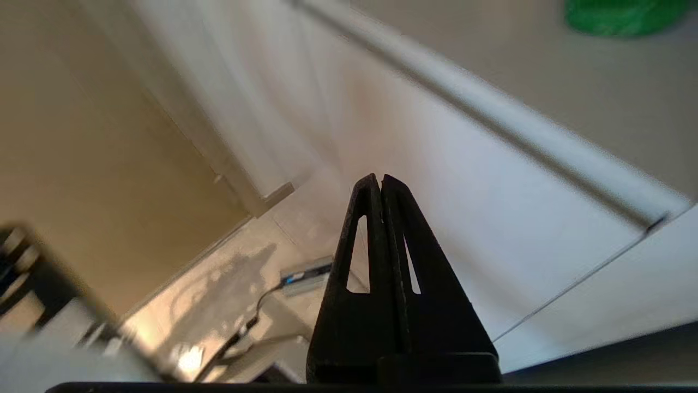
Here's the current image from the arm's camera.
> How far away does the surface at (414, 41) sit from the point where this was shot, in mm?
316
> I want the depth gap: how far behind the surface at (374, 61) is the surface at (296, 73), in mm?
212
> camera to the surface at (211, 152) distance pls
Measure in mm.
1138
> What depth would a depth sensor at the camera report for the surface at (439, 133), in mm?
406
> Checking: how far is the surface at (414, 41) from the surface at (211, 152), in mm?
966
